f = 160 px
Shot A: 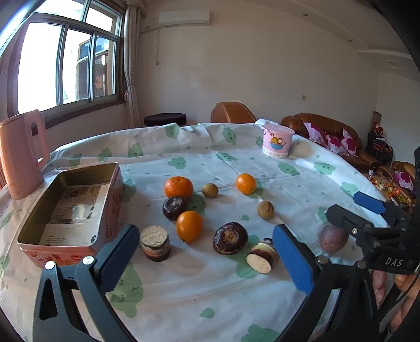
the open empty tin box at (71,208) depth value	0.21 m.
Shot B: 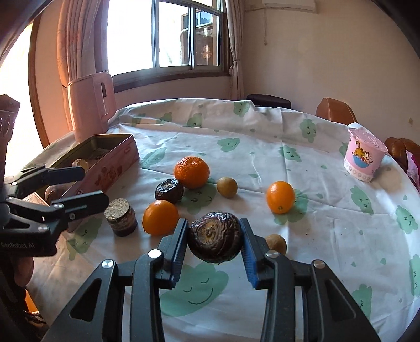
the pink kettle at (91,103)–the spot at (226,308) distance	0.58 m.
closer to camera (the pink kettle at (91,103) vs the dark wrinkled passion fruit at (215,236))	The dark wrinkled passion fruit.
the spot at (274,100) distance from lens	1.77 m.
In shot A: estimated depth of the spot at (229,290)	0.13 m.
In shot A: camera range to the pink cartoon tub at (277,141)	0.42 m.
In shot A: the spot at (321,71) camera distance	1.90 m.
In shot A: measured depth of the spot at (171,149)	0.43 m.
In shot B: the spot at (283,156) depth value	0.28 m.
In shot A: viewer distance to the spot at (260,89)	2.18 m.
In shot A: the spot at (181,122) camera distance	2.06 m.
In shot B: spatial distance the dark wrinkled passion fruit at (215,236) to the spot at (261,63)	2.62 m.
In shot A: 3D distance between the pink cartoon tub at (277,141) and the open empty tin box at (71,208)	0.52 m.
